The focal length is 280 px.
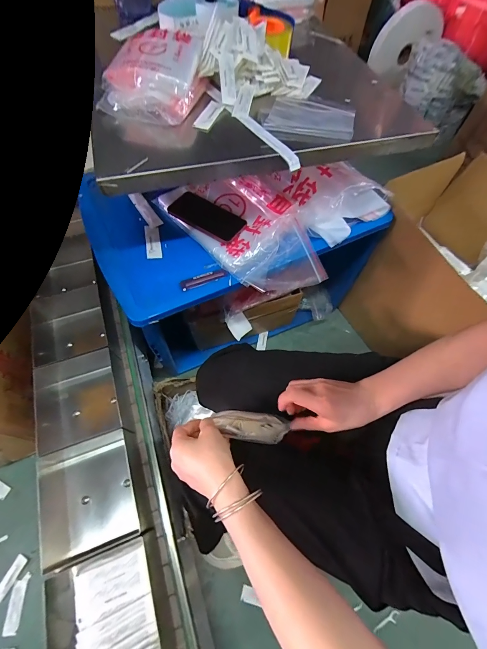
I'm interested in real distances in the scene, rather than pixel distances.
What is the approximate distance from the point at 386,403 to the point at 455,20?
2559 millimetres

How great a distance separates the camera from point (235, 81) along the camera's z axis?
1.714 feet

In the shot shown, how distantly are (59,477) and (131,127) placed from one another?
0.62 metres

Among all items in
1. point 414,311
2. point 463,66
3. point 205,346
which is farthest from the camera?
point 463,66

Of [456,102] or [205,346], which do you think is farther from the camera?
[456,102]

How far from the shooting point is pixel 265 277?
53.7 centimetres

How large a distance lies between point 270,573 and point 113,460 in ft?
1.19

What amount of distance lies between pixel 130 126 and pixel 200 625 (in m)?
0.91

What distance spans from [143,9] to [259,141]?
1.931 feet

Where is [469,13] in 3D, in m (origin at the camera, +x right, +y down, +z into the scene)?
(1.317, -1.815, 1.638)

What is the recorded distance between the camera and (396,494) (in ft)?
1.19

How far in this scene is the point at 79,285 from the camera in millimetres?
685

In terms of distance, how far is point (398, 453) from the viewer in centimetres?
36.8

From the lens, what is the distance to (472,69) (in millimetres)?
1336

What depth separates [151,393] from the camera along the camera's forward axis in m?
0.66

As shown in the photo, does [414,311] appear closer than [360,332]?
Yes

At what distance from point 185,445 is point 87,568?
24.1 cm

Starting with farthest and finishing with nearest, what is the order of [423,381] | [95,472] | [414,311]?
1. [414,311]
2. [95,472]
3. [423,381]

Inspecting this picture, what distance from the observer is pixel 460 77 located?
50.57 inches

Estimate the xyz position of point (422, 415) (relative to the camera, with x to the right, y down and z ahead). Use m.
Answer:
(0.241, 0.122, 0.378)

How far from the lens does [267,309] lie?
0.82 m

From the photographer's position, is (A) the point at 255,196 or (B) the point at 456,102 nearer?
(A) the point at 255,196

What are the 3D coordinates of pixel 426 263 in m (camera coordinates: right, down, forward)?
(0.395, -0.132, 0.606)
